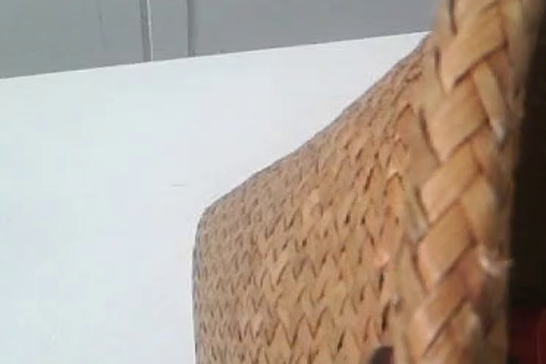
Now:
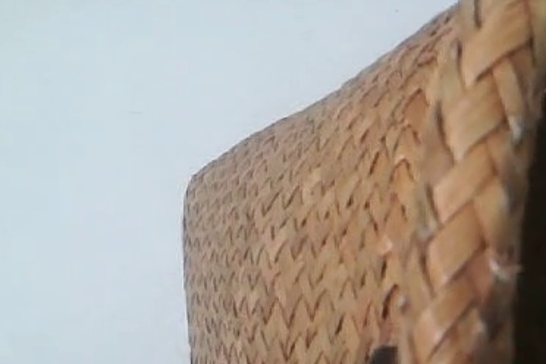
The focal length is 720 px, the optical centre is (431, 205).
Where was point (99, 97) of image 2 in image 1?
[137, 174]
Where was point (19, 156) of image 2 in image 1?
[63, 236]
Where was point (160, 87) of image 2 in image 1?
[195, 160]
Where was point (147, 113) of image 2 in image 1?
[183, 187]
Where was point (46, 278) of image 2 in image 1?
[90, 356]
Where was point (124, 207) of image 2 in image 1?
[163, 282]
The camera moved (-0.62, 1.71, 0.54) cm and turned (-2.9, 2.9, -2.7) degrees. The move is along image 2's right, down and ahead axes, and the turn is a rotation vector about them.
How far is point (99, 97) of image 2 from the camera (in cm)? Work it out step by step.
In image 1: (137, 174)
Lens distortion: small
With the camera's turn undone = (137, 174) rotated by (2.9, -2.9, 2.7) degrees = (95, 121)
Parallax in y = 121 - 97 = 24 px
Pixels from centre = 121 - 205 = -84 px
Depth = (focal length * move down - pixels from centre * move ahead) / parallax = (720 * 1.71 - (-84) * 0.54) / 24 = (1231.2 - (-45.36)) / 24 = 1276.56 / 24 = 53.2 cm
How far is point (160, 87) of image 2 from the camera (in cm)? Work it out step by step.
In image 1: (195, 160)
Lens distortion: small
With the camera's turn undone = (195, 160) rotated by (2.9, -2.9, 2.7) degrees = (156, 110)
Parallax in y = 110 - 87 = 23 px
Pixels from centre = 110 - 205 = -95 px
Depth = (focal length * move down - pixels from centre * move ahead) / parallax = (720 * 1.71 - (-95) * 0.54) / 23 = (1231.2 - (-51.3)) / 23 = 1282.5 / 23 = 55.8 cm
